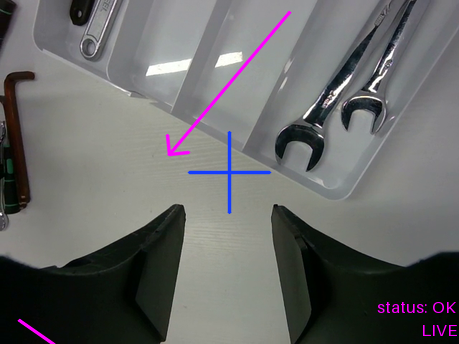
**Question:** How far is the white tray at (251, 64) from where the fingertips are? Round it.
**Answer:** ~18 cm

